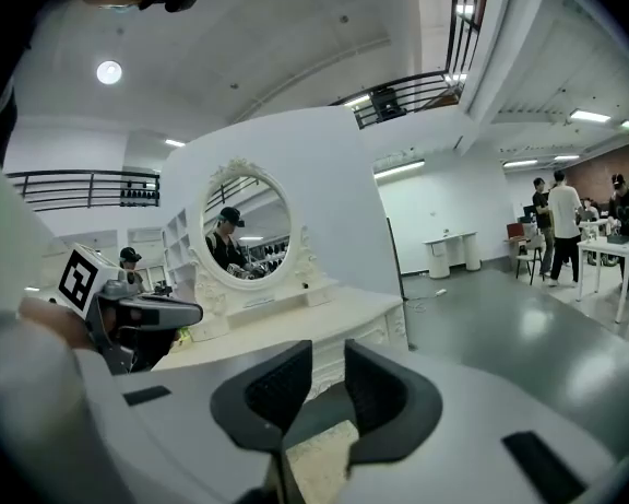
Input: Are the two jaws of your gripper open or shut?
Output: Slightly open
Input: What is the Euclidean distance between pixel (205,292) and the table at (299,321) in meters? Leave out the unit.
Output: 0.48
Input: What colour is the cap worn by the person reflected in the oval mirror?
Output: Black
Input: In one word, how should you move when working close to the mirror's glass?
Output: Gently
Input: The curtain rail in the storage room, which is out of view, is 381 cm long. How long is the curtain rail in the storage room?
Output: The curtain rail is 381 cm long.
